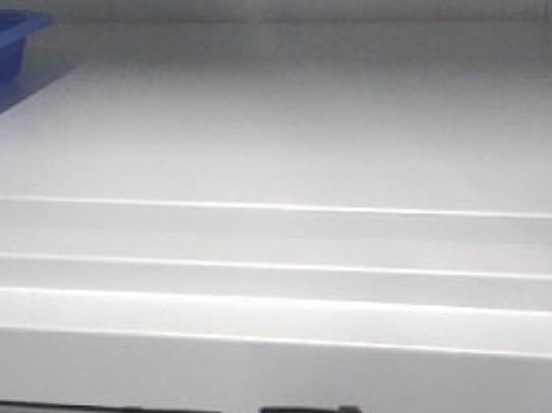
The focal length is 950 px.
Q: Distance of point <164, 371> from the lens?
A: 25.2 centimetres
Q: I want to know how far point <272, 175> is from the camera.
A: 35.8 centimetres
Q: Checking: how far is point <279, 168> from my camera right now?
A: 36.6 centimetres
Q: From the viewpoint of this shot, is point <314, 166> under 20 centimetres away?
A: nope
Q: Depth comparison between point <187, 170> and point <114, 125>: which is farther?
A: point <114, 125>
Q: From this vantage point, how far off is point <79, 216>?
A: 31.8 centimetres
